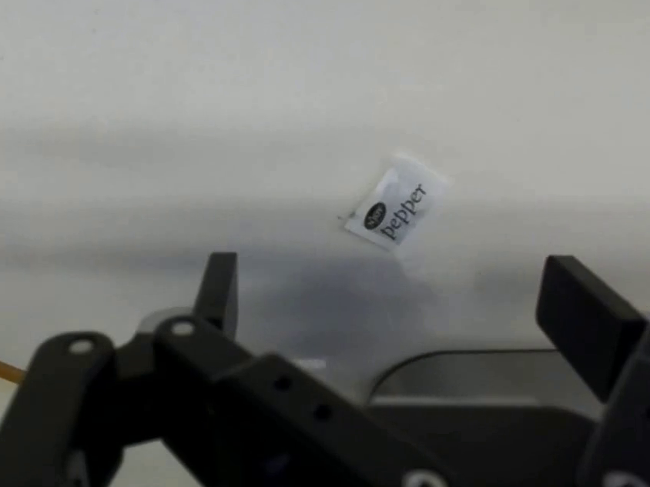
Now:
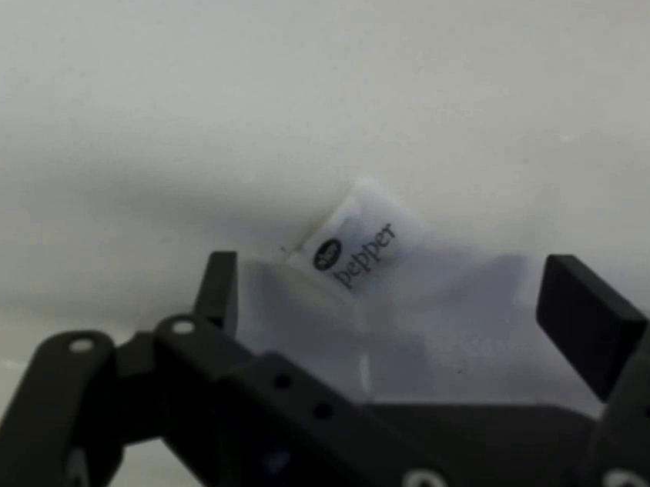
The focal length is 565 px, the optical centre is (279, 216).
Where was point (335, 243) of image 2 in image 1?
[380, 206]
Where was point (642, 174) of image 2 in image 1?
[604, 117]
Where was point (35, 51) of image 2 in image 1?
[130, 91]
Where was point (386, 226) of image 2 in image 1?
[418, 186]
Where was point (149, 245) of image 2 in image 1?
[231, 232]
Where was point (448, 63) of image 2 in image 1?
[458, 56]
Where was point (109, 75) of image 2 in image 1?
[193, 102]
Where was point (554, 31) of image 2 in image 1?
[534, 22]
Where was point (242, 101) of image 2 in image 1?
[301, 107]
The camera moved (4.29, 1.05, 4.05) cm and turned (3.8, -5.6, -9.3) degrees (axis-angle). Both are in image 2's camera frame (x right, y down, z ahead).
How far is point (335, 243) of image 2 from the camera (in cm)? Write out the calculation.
Same point in image 1: (380, 206)
Lens distortion: small
Without the rotation = (380, 206) rotated by (-3.8, 5.6, 9.3) degrees = (435, 265)
Parallax in x = 435 - 335 = 100 px
Pixels from centre = 435 - 279 = 156 px
Depth = (focal length × move right - pixels from centre × move ahead) / parallax = (565 × 4.29 - 156 × 4.05) / 100 = (2423.85 - 631.8) / 100 = 1792.05 / 100 = 17.9 cm
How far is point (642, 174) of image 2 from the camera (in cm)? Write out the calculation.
Same point in image 1: (604, 117)
Lens distortion: small
Without the rotation = (604, 117) rotated by (-3.8, 5.6, 9.3) degrees = (689, 211)
Parallax in x = 689 - 642 = 47 px
Pixels from centre = 689 - 279 = 410 px
Depth = (focal length × move right - pixels from centre × move ahead) / parallax = (565 × 4.29 - 410 × 4.05) / 47 = (2423.85 - 1660.5) / 47 = 763.35 / 47 = 16.2 cm
